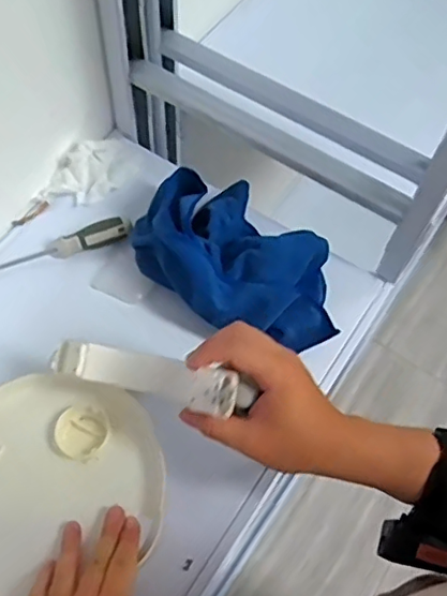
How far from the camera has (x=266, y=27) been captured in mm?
682

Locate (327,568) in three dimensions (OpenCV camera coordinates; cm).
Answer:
(26.6, 69.2, 158.9)

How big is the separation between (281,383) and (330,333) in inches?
8.11

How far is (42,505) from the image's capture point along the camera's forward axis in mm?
548

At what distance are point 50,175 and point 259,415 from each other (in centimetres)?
43.7

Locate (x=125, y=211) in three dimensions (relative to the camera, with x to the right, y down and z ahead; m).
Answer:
(-0.116, -0.102, 0.737)

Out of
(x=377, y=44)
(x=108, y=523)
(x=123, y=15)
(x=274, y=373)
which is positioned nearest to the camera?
(x=274, y=373)

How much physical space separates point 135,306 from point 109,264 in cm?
5.9

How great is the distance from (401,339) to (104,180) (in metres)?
1.293

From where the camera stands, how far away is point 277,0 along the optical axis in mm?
646

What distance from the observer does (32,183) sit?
2.416 ft

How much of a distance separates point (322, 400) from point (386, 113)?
0.348 m

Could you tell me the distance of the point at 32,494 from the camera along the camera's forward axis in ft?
1.816

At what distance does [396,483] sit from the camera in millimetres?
474

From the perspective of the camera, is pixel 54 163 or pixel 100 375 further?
pixel 54 163

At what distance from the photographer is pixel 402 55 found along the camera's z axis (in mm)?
600

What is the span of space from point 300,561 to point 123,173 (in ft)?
3.964

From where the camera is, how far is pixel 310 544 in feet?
5.216

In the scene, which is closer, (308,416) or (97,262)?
(308,416)

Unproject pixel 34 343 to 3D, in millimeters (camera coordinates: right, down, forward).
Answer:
(-205, 50, 674)

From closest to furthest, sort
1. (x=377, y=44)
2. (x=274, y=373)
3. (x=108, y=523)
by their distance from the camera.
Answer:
(x=274, y=373) → (x=108, y=523) → (x=377, y=44)

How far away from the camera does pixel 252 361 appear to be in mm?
461

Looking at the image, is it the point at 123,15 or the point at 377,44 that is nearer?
the point at 377,44
